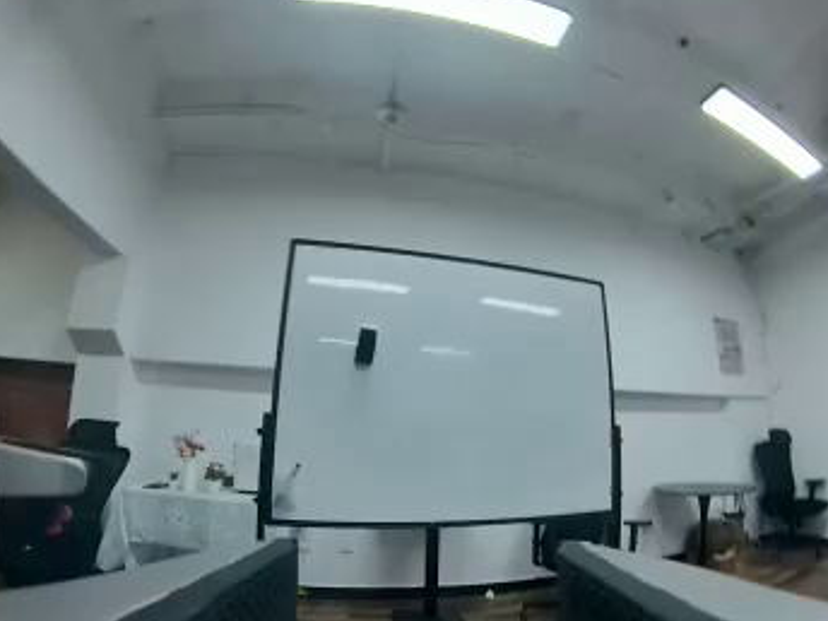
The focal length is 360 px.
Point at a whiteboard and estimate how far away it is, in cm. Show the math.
Position in the image: (444, 388)
Opposite edges: (440, 524), (448, 257)
Apparent size = √((448 - 440)² + (524 - 257)²) = 267 px
Actual size ≈ 91.2 cm
Depth = focal length · actual size / apparent size = 360 · 91.2 / 267 = 123.0 cm
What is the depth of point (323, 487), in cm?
104.4
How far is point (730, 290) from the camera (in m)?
3.202
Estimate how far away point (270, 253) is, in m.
2.438
